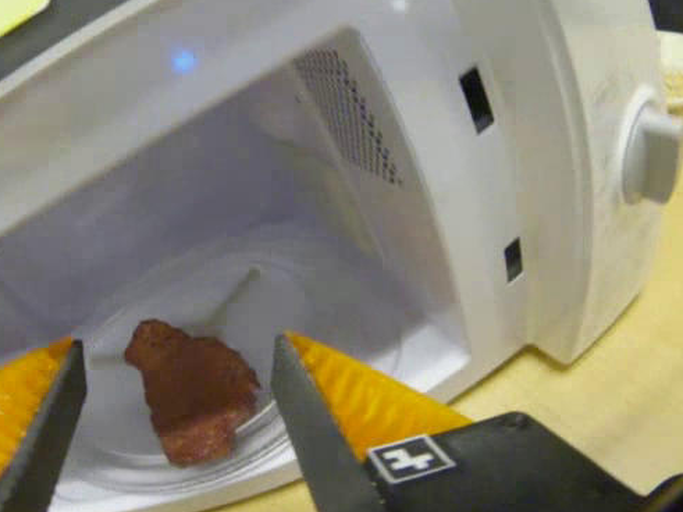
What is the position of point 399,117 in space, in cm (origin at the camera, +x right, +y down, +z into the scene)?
(2.0, -4.5, 13.0)

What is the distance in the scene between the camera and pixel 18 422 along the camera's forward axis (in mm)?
78

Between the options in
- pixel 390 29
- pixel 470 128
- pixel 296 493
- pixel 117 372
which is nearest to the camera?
pixel 390 29

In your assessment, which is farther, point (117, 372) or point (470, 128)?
point (117, 372)

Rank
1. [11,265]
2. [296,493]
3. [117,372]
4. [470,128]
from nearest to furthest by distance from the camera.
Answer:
[470,128]
[296,493]
[117,372]
[11,265]

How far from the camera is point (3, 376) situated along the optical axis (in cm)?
9.5

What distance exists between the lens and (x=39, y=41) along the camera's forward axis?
1.145ft

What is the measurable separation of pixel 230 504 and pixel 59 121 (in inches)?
9.75

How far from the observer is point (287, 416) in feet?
0.434

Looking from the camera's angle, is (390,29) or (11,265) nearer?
(390,29)

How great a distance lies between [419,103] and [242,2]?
2.48 inches

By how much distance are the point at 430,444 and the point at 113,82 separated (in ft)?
0.373

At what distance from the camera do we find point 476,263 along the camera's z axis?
0.580 ft

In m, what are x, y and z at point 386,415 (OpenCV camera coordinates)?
(0.014, 0.045, 0.106)

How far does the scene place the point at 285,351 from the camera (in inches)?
5.61

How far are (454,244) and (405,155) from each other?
0.044m

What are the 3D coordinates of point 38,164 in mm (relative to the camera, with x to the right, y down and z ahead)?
(-70, -23, 85)

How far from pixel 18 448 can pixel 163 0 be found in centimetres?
11.9

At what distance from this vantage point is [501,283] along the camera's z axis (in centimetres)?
18.9

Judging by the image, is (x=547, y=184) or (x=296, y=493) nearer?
(x=547, y=184)

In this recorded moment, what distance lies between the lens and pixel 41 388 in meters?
0.095

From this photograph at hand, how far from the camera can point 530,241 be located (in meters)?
0.178

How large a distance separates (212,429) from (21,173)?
188 mm
